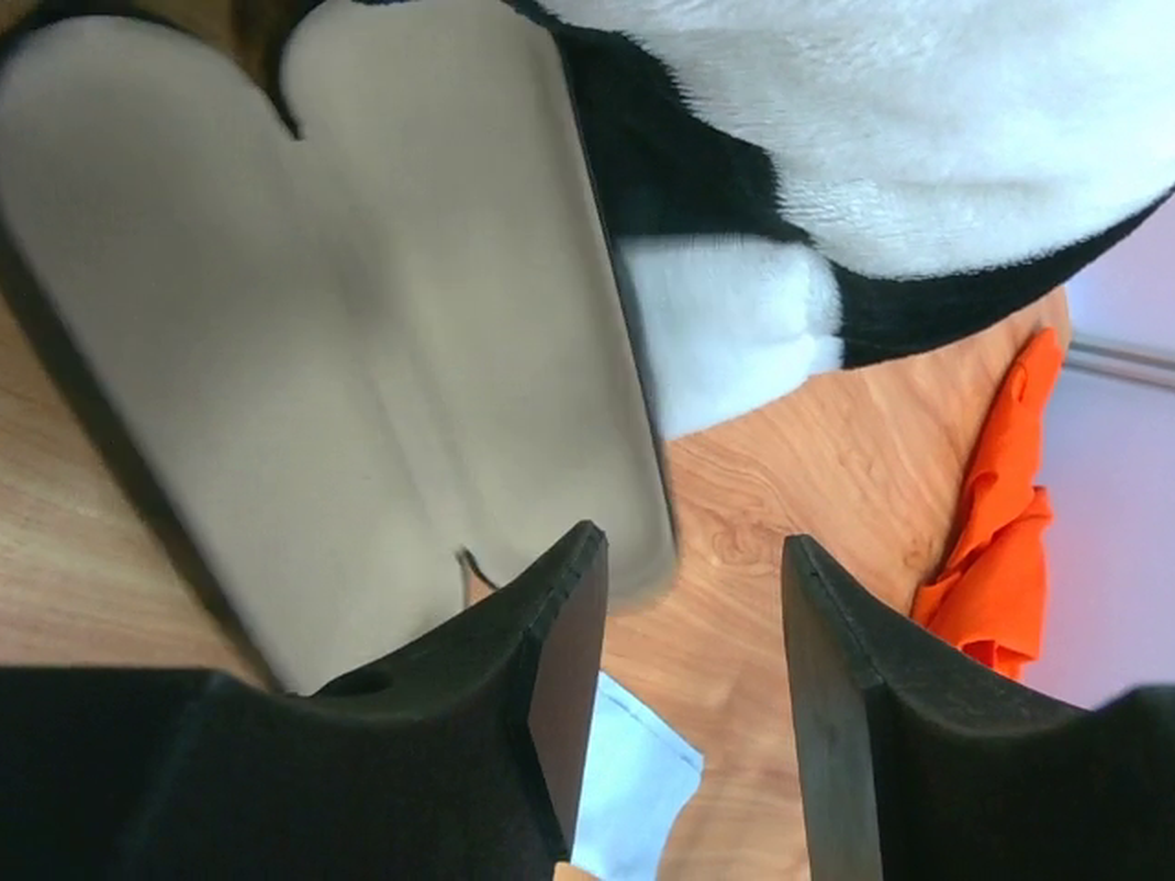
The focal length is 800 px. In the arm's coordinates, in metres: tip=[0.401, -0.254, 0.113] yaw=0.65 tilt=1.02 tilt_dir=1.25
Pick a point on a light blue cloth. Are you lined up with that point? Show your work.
Light blue cloth: at (639, 762)
Where the gripper would land if lowered vertically: (389, 430)
Error right in the picture ≈ 0.098 m
Error up in the picture ≈ -0.184 m
Picture right, in the arm's axes = (cos(yaw), sin(yaw)) = (cos(0.65), sin(0.65)) = (0.796, 0.605)
Picture up, in the arm's axes = (-sin(yaw), cos(yaw)) = (-0.605, 0.796)
Move = error right × picture right + error up × picture up = 0.098 × (0.796, 0.605) + (-0.184) × (-0.605, 0.796) = (0.189, -0.087) m
New position = tip + move = (0.401, -0.254) + (0.189, -0.087) = (0.590, -0.341) m
Length of the move = √(0.189² + (-0.087)²) = 0.208 m
Lined up (within 0.02 m)? 0.208 ≥ 0.02, so no
